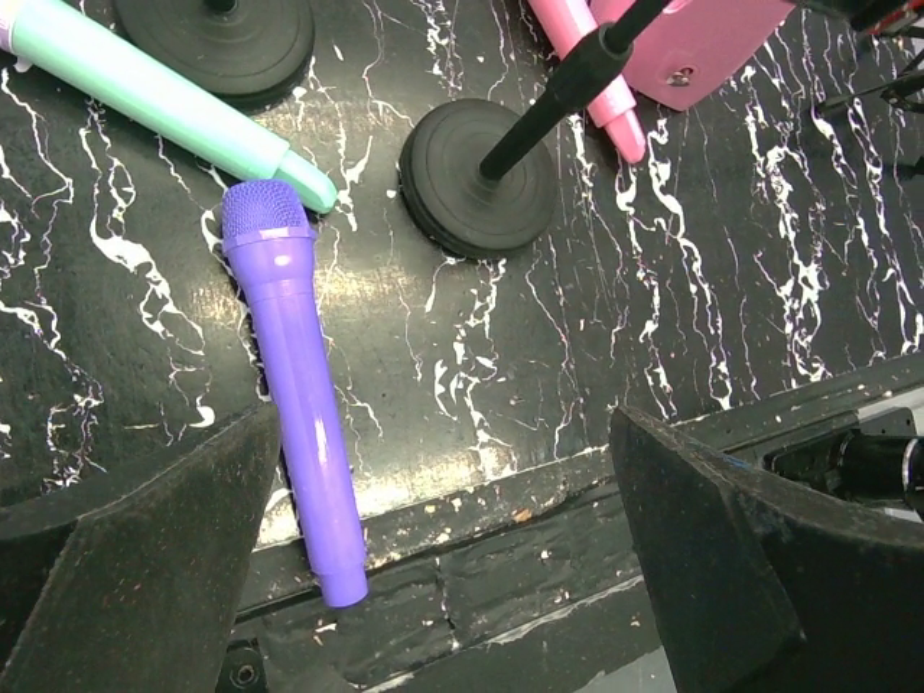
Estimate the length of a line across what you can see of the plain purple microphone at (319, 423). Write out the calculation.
Real span: about 22.8 cm
Endpoints: (253, 183), (366, 590)
Span in pixels = sqrt((366 - 253)^2 + (590 - 183)^2) = 422 px
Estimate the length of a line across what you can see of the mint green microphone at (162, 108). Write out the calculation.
Real span: about 3.1 cm
Endpoints: (152, 128), (181, 76)
Span in pixels = sqrt((181 - 152)^2 + (128 - 76)^2) = 60 px
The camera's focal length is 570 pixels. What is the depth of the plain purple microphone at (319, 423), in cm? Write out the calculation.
Distance = focal length * real span / span in pixels = 570 * 22.8 / 422 = 30.8 cm
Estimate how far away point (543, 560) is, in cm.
38.6
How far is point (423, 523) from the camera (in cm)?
35.9
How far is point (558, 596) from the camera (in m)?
0.388
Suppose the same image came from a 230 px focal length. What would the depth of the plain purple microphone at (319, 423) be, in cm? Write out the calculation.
Distance = focal length * real span / span in pixels = 230 * 22.8 / 422 = 12.4 cm
